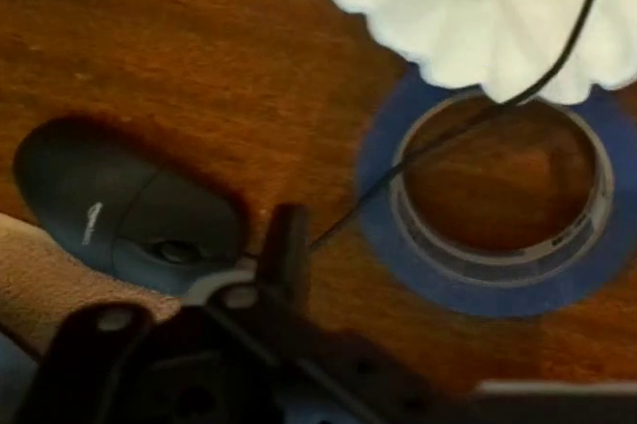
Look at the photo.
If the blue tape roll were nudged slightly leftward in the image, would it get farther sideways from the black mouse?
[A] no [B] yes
A
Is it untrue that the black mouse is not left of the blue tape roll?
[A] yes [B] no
A
